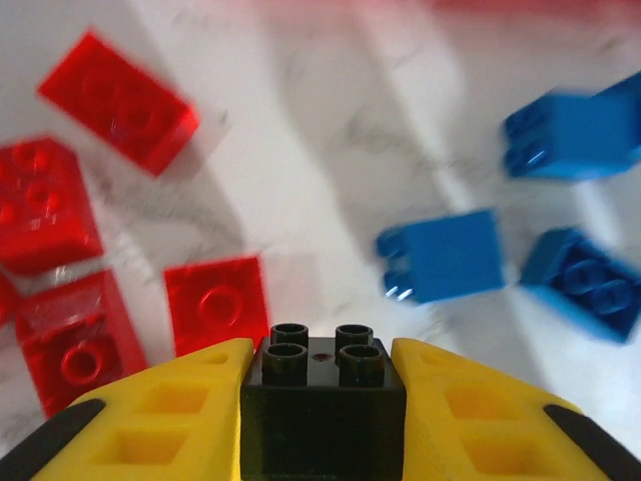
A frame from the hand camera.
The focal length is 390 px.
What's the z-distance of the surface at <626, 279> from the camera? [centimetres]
about 17.1 cm
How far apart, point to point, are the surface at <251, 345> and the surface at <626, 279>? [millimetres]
about 172 mm
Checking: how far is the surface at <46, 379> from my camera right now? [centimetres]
about 13.8 cm
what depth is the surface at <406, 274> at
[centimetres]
about 15.2 cm
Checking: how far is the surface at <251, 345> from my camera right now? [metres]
about 0.088 m
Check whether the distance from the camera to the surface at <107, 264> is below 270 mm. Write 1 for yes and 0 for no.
1
